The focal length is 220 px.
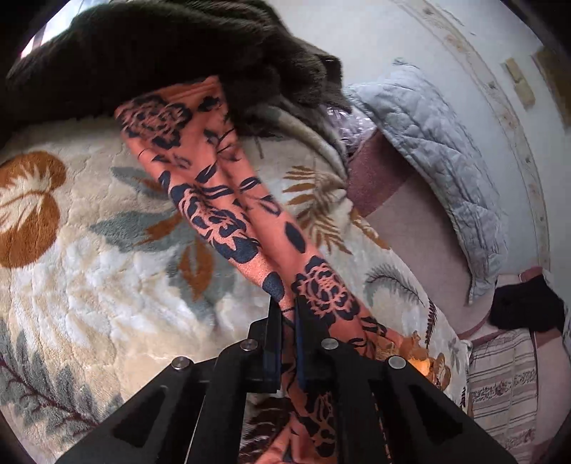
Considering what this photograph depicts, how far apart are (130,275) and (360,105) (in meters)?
0.370

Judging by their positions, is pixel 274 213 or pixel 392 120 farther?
pixel 392 120

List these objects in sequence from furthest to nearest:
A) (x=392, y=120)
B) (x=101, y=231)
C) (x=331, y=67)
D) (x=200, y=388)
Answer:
(x=331, y=67) → (x=392, y=120) → (x=101, y=231) → (x=200, y=388)

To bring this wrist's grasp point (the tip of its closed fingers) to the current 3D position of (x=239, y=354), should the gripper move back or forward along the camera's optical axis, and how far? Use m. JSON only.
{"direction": "back", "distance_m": 0.057}

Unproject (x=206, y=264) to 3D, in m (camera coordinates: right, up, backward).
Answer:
(-0.061, -0.014, -0.164)

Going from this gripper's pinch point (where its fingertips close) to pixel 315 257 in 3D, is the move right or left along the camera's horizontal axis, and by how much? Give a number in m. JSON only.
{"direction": "right", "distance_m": 0.030}

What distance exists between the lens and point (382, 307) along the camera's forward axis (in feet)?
1.005

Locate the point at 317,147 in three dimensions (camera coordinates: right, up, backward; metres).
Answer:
(0.057, 0.168, -0.347)

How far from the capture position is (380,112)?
0.280 m

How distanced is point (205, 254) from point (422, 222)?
446 mm

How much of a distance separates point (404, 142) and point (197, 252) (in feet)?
1.138

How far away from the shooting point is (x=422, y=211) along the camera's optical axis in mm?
402

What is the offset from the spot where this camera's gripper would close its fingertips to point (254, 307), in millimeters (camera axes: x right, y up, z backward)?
(-23, -13, -35)

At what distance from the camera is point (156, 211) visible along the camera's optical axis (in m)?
0.157

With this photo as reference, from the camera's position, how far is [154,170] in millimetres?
156

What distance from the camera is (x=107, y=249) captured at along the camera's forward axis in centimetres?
11.9

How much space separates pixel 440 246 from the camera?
0.426 meters

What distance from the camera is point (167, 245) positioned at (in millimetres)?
152

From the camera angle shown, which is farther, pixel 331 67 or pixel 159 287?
pixel 331 67

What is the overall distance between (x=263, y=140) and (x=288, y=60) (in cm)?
16.1

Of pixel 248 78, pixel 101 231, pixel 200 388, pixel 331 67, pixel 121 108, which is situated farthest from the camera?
pixel 331 67

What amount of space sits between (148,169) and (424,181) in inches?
18.20

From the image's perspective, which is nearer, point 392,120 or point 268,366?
point 268,366

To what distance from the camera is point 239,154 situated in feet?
0.723

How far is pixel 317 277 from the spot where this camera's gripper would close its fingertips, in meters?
0.073

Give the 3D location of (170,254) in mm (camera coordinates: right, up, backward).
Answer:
(-87, -7, -151)

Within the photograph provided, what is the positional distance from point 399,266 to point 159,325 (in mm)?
445
